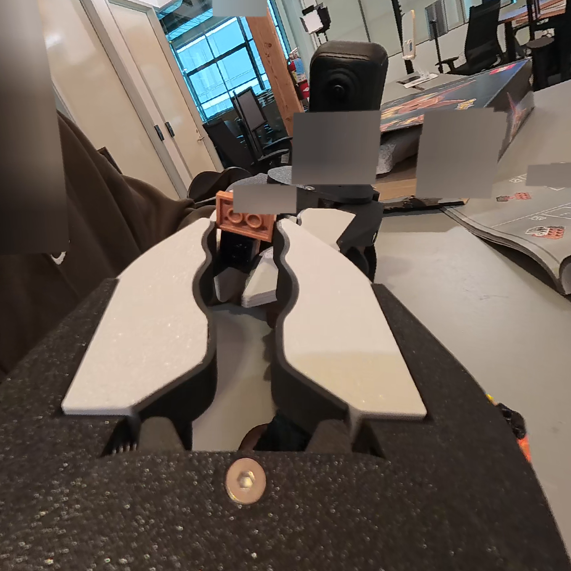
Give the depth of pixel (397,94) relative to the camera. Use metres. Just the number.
1.886

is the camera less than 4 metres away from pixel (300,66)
yes

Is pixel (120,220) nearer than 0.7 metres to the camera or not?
yes

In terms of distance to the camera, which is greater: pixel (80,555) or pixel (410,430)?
pixel (410,430)

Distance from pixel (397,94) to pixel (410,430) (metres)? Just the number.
2.227

